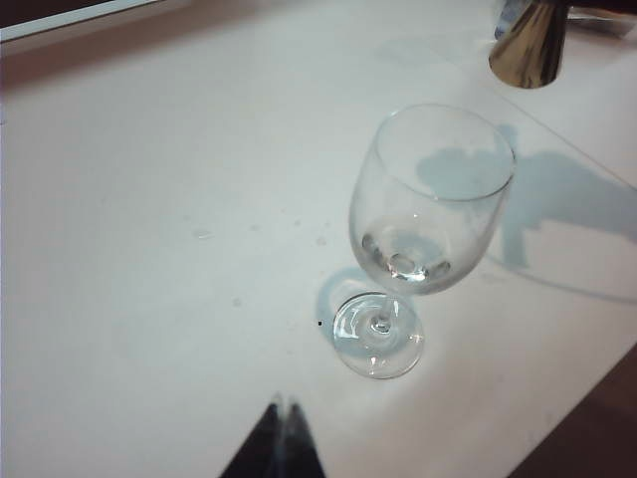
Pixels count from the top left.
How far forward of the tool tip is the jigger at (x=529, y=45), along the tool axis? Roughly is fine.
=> Something like 11 in.
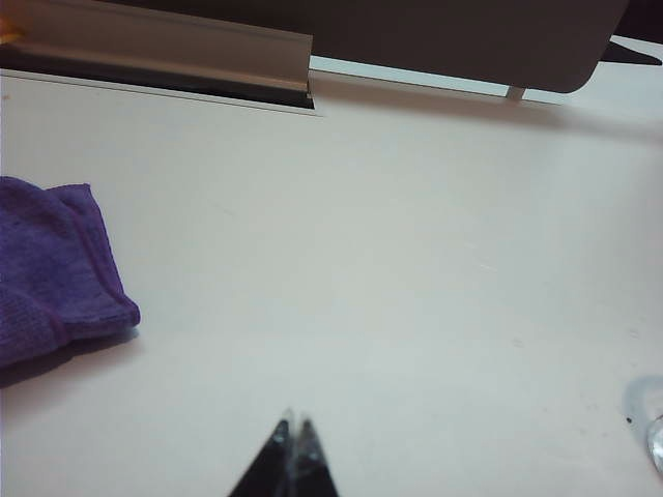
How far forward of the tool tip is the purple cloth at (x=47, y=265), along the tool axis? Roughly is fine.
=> Something like 6 in.
